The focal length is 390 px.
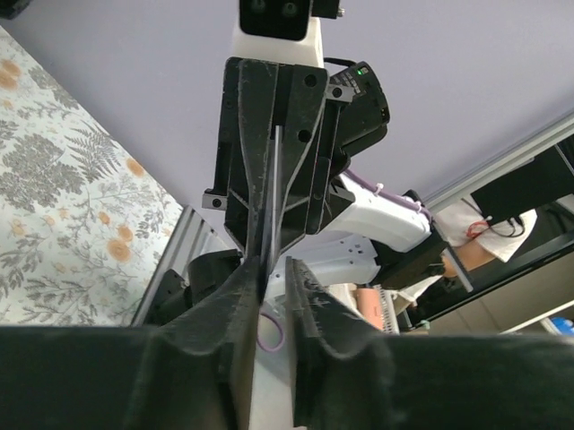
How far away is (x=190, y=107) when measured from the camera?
28.33 inches

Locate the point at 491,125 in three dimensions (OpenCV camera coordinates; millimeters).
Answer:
(386, -169, 734)

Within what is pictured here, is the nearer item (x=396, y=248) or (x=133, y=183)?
(x=396, y=248)

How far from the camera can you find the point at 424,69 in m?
0.682

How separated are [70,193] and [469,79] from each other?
0.684 metres

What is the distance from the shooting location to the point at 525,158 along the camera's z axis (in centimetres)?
74.6

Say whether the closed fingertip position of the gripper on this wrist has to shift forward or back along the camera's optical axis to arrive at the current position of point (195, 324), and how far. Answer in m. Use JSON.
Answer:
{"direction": "back", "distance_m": 0.068}

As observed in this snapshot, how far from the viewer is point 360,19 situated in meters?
0.640

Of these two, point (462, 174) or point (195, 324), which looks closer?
point (195, 324)

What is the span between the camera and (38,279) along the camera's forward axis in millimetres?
422

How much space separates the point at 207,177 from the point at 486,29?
568mm

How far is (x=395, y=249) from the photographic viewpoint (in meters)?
0.523

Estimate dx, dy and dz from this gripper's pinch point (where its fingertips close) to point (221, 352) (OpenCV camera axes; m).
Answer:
(-0.005, 0.000, -0.092)

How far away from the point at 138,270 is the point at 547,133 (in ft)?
2.490

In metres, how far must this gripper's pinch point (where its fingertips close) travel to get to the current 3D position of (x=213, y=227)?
0.720

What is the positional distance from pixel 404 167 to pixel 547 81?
0.931 ft

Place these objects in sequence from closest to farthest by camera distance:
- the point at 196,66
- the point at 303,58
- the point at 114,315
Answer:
the point at 303,58 → the point at 114,315 → the point at 196,66

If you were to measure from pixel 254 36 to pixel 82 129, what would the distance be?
1.729 ft

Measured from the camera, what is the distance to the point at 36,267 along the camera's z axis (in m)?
0.429

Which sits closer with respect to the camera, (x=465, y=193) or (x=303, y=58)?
(x=303, y=58)

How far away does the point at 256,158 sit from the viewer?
0.203 meters

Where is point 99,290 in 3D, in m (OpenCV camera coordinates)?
(-0.241, 0.097, 0.487)

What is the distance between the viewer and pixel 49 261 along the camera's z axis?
0.449 meters

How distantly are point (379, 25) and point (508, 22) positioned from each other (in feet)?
0.698

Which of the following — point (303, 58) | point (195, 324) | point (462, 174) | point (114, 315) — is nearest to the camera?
point (195, 324)

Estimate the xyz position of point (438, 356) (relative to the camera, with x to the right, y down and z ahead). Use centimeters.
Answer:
(1.3, 1.2, 3.2)

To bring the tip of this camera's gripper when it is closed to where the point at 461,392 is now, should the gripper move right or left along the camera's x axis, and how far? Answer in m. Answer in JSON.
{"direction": "right", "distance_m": 0.019}
